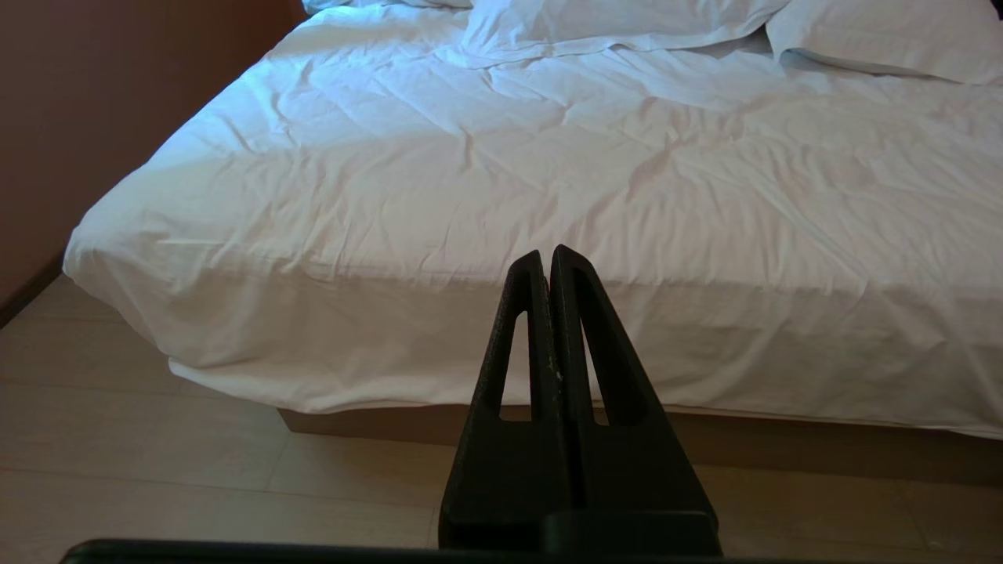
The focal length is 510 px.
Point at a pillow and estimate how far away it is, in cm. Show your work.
Position in the image: (520, 30)
Endpoints: (465, 33), (751, 33)
Size in pixels = 751 − 465 = 286 px
Real size ≈ 60.5 cm
Distance = focal length × real size ÷ size in pixels = 510 × 60.5 ÷ 286 = 107.9 cm
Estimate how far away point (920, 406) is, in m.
0.67
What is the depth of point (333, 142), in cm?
81.7
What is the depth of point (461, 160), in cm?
77.5
